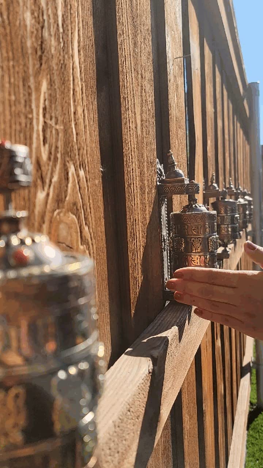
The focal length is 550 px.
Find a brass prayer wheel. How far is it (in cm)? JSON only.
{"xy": [193, 236], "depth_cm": 73.9}
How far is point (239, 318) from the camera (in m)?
0.803
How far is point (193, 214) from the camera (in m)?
0.734
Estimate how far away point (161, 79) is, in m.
0.793
